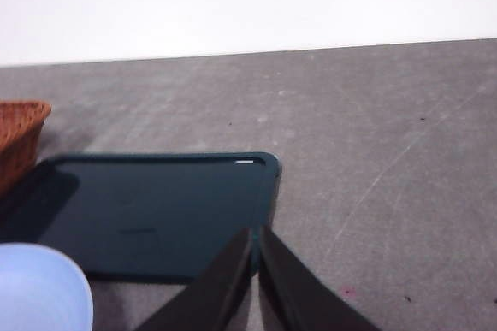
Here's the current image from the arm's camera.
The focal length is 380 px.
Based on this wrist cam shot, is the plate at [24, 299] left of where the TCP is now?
Yes.
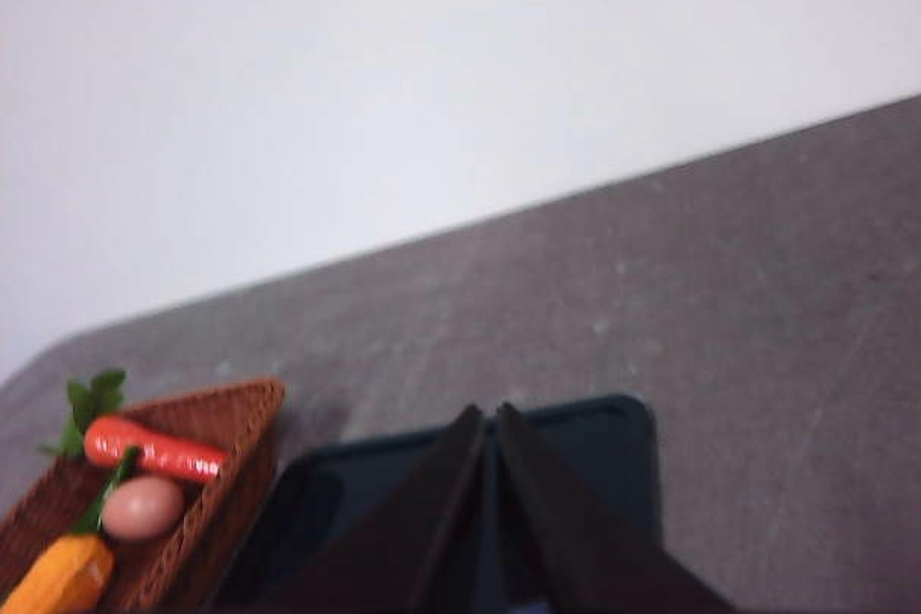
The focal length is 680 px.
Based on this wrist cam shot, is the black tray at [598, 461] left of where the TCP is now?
No.
